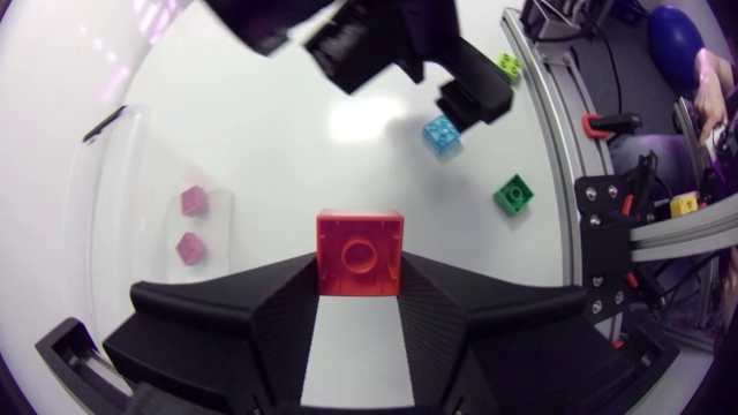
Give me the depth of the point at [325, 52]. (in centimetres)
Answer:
14.3
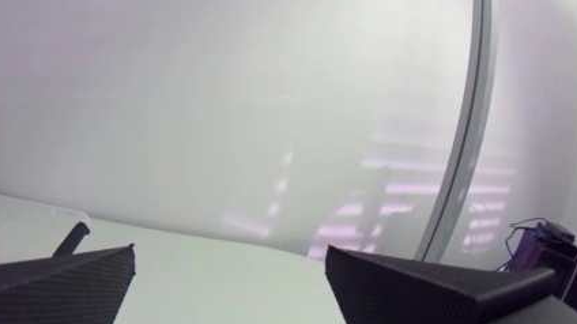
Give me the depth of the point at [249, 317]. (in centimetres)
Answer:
52.0
